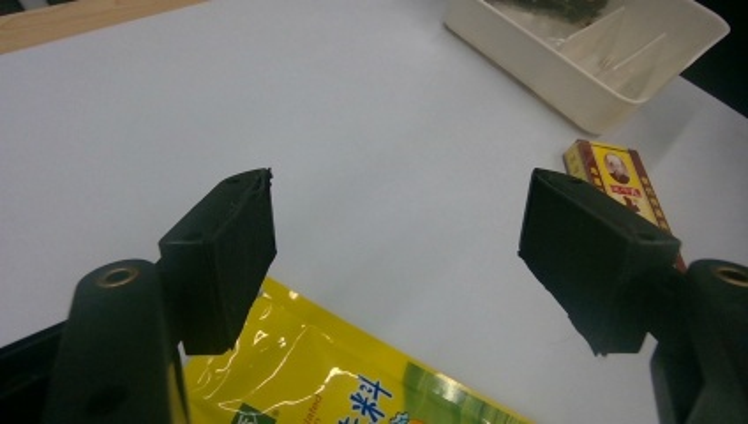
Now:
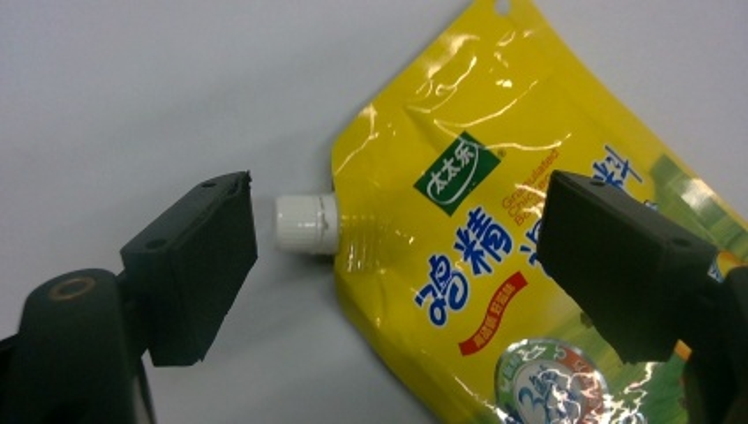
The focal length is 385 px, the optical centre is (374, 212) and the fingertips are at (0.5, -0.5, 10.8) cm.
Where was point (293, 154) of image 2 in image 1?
out of view
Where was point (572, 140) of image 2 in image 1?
[331, 381]
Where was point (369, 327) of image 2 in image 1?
out of view
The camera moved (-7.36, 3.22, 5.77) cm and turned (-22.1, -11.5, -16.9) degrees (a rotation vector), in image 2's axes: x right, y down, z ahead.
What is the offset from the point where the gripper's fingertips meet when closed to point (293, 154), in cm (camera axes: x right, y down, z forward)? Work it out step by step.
Match in image 1: out of view, so can't triangulate
Depth by eye ≈ 14.9 cm
Right of the camera = (x - centre x) × depth / focal length = (293 - 374) × 14.9 / 385 = -3.1 cm
Down from the camera = (y - centre y) × depth / focal length = (154 - 212) × 14.9 / 385 = -2.2 cm
Offset = (right, down, depth) - fingertips = (-3.1, -2.2, 14.9) - (0.5, -0.5, 10.8) = (-3.6, -1.7, 4.1) cm
Would the fingertips close on that exact spot? no
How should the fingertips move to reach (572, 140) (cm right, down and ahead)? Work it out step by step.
Match in image 1: (331, 381)
Lens distortion: small
Without the rotation = (331, 381) rotated by (22.1, 11.5, 16.9) degrees = (386, 217)
Disparity in x = 386 - 572 = -186 px
Pixels from centre = 386 - 374 = 12 px
Depth = (focal length × move right - pixels from centre × move ahead) / disparity = (385 × (-7.36) - 12 × 5.77) / (-186) = (-2833.6 - 69.24) / (-186) = -2902.84 / (-186) = 15.6 cm
Right of the camera = (x - centre x) × depth / focal length = (572 - 374) × 15.6 / 385 = 8.0 cm
Down from the camera = (y - centre y) × depth / focal length = (140 - 212) × 15.6 / 385 = -2.9 cm
Offset = (right, down, depth) - fingertips = (8.0, -2.9, 15.6) - (0.5, -0.5, 10.8) = (7.5, -2.4, 4.8) cm
Would the fingertips close on that exact spot? no
